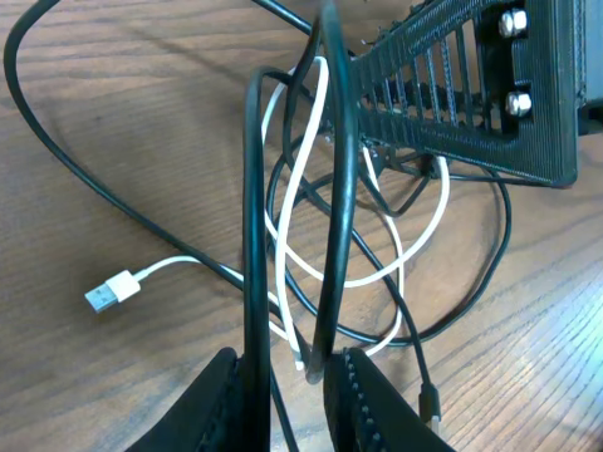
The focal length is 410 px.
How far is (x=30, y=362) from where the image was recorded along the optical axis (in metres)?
0.201

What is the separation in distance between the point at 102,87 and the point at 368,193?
0.198 metres

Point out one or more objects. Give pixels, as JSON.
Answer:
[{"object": "cables", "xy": [343, 188]}]

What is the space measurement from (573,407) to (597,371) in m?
0.041

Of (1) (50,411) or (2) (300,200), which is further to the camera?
(2) (300,200)

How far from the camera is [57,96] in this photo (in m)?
0.254

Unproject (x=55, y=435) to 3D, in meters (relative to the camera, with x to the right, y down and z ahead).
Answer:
(-0.120, 0.102, 0.195)

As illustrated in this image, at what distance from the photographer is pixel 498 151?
11.8 cm

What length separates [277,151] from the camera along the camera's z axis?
0.956 feet

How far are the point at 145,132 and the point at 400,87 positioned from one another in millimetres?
191

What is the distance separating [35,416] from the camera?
19.5 cm

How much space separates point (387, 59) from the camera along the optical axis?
126mm

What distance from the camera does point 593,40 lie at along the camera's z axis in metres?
0.098

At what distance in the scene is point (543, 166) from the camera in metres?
0.111

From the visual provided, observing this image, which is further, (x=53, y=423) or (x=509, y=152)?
(x=53, y=423)

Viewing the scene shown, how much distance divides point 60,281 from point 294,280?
0.438 ft

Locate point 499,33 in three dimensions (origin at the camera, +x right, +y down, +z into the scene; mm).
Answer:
(53, -52, 110)

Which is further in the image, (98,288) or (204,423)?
(98,288)
